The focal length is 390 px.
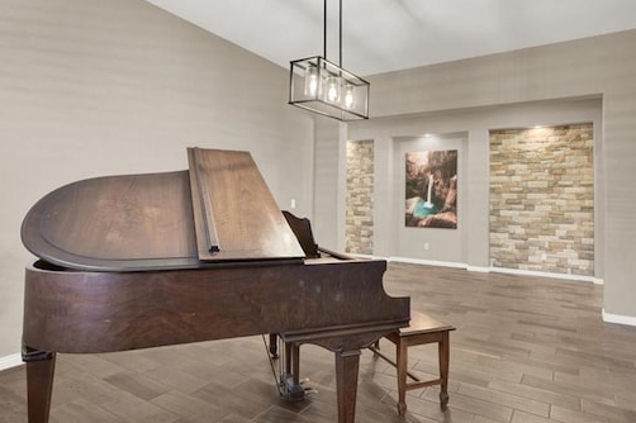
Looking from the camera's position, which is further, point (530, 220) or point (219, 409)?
point (530, 220)

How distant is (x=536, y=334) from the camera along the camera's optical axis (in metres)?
3.51

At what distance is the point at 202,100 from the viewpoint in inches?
164

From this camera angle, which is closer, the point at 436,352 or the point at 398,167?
the point at 436,352

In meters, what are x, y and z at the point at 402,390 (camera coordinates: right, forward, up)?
(0.47, 2.18, -0.99)

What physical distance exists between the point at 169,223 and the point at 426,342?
1.55 meters

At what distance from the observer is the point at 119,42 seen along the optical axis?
11.1 feet

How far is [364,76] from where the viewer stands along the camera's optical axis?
18.9ft

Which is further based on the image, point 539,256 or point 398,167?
point 398,167

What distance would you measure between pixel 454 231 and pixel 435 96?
8.84 ft

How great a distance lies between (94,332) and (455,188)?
21.2 feet

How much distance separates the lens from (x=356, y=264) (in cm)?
168

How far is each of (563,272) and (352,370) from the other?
5.68 metres

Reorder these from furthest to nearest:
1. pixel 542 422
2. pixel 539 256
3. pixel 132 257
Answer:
pixel 539 256 → pixel 542 422 → pixel 132 257

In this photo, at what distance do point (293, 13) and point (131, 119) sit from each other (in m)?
1.88

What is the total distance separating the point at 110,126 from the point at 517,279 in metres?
5.78

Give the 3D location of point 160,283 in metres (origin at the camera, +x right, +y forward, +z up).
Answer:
(-0.57, 1.41, -0.26)

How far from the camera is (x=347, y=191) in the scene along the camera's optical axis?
7.96 metres

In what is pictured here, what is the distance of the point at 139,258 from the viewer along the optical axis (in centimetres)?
148

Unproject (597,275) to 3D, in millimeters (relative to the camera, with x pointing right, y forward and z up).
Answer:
(4144, 5733, -941)

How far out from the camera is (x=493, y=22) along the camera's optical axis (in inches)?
153

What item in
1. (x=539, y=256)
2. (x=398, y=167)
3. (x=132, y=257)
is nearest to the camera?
(x=132, y=257)

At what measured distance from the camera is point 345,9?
3.65 m
